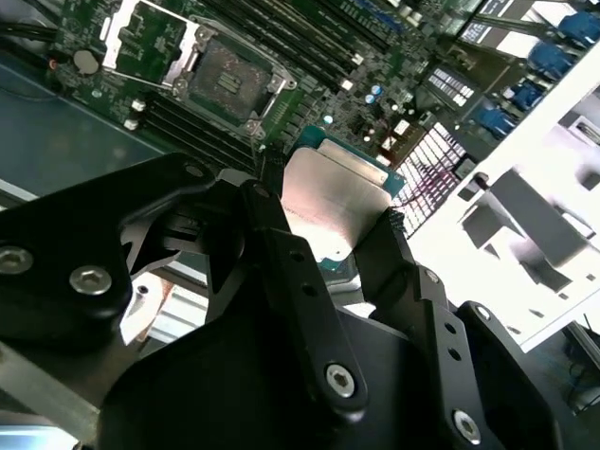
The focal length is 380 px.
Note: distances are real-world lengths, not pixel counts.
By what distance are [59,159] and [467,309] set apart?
0.31 metres

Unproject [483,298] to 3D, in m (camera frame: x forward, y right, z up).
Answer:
(0.498, 0.244, -0.098)

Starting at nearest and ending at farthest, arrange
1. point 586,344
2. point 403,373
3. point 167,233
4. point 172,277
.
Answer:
1. point 403,373
2. point 167,233
3. point 172,277
4. point 586,344

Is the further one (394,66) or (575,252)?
(394,66)

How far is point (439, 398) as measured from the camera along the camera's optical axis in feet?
0.23

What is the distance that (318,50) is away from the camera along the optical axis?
31.8 cm

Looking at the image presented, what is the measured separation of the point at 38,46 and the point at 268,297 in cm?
38.6

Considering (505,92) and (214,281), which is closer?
(214,281)

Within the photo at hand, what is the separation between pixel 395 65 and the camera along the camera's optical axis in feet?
1.07

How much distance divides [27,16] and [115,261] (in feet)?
1.23

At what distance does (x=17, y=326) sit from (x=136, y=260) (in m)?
0.04

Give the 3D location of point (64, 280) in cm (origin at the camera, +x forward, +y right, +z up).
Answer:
(6.1, -3.9, -0.9)

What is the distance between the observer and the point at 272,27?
1.014ft

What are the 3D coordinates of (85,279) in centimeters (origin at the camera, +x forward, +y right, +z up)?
(6.3, -3.6, -0.9)

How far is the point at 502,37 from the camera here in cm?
31.6

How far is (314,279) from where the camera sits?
0.08 metres

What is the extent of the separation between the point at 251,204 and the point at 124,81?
0.988 ft

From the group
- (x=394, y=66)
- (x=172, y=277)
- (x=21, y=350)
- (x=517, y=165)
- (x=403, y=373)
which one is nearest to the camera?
(x=21, y=350)

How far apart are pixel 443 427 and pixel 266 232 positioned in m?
0.05

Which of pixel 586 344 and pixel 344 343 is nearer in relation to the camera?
pixel 344 343

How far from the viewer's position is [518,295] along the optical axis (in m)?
0.49

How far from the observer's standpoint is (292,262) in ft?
0.27

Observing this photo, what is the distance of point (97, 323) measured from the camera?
6.0 centimetres
